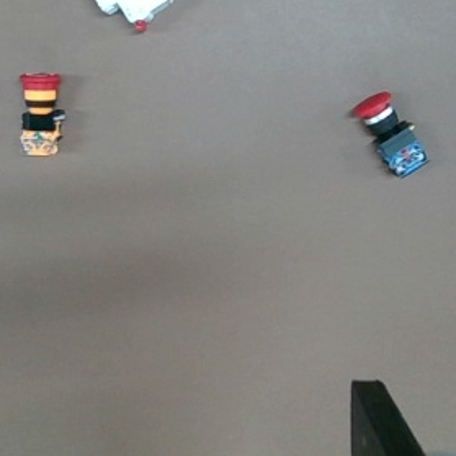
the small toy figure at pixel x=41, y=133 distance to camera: 59.8 cm
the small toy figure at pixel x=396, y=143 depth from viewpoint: 58.9 cm
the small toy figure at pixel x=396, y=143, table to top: 3.3 cm
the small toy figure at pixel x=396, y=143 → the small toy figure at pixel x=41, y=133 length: 33.3 cm
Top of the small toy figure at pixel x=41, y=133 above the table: 3.1 cm
